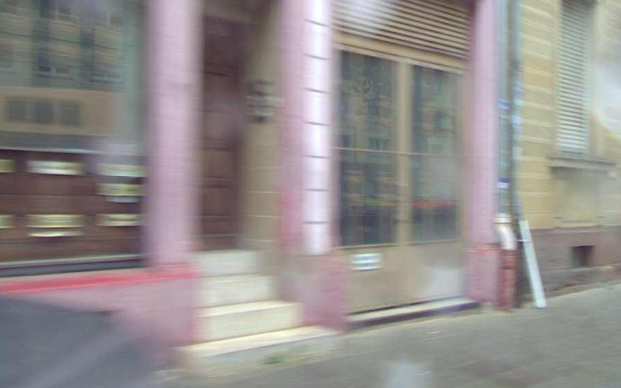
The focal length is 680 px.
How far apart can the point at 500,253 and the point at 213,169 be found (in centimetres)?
346

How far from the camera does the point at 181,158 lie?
5001mm

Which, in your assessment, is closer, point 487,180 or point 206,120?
point 206,120

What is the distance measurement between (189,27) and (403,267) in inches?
121

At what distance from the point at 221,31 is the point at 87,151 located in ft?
6.53

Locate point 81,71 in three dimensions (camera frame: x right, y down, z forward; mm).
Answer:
(-2520, -1298, 7399)

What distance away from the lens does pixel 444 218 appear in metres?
7.60

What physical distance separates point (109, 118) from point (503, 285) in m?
4.90

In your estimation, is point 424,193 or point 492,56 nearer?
point 424,193

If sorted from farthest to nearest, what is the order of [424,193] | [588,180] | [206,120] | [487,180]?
[588,180] > [487,180] > [424,193] > [206,120]

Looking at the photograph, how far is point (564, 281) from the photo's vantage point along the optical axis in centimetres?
865

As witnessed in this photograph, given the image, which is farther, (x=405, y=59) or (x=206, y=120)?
(x=405, y=59)

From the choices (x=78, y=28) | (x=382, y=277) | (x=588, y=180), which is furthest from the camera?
(x=588, y=180)

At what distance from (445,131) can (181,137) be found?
3487 mm

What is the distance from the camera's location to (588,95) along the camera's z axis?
378 inches

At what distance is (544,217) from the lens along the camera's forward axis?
8502mm

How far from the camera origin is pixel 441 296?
741 centimetres

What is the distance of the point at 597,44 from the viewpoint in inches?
378

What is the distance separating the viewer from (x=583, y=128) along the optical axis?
9581 millimetres

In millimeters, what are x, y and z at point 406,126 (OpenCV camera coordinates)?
(1178, -806, 8476)

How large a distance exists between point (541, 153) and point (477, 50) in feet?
5.26

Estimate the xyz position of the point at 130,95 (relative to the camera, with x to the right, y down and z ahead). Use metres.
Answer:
(-1.42, -0.74, 5.30)

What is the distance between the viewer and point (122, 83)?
542cm
